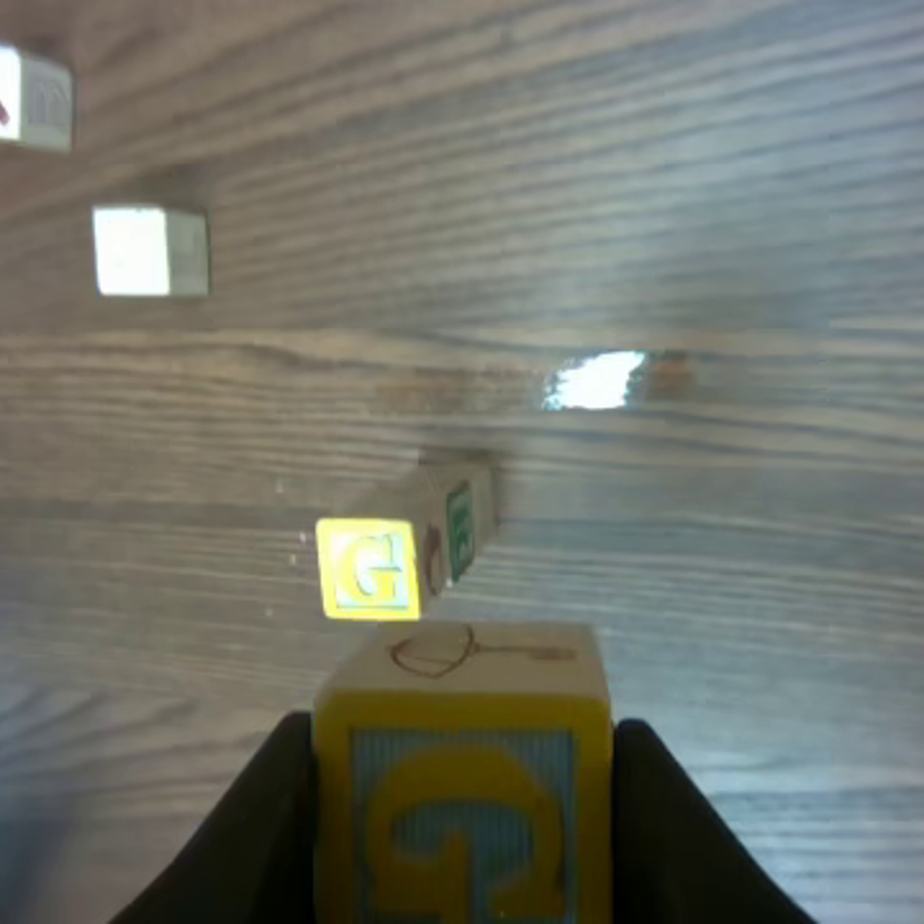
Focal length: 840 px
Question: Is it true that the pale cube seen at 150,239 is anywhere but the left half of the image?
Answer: no

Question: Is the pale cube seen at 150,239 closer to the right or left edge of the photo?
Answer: left

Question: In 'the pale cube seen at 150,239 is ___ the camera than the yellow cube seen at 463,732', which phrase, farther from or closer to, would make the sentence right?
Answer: farther from

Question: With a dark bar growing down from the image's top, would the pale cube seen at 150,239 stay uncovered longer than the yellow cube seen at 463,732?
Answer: no

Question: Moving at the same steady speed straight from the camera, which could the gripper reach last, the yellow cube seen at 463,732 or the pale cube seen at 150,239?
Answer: the pale cube

